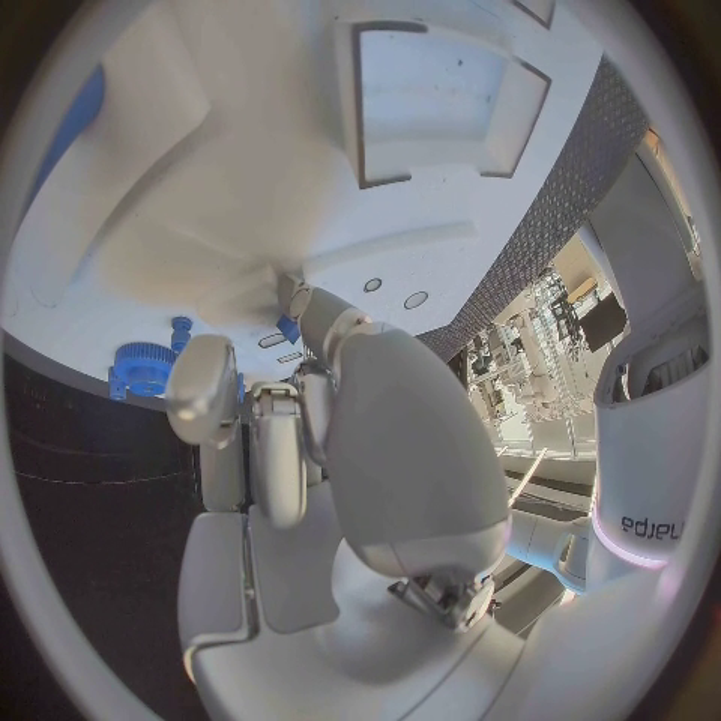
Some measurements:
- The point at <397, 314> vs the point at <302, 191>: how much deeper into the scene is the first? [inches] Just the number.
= 4.1
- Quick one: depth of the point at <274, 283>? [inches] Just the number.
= 4.1
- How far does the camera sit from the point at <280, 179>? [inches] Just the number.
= 2.5
